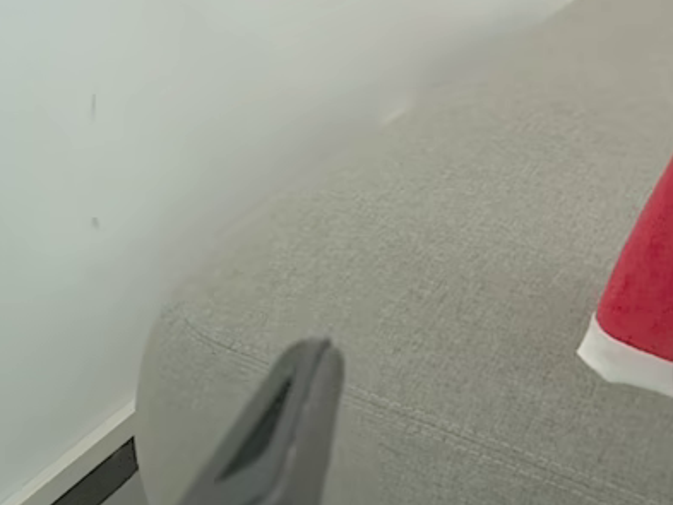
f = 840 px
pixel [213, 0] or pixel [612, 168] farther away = Pixel [213, 0]
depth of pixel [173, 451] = 505 mm
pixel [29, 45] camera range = 653 mm
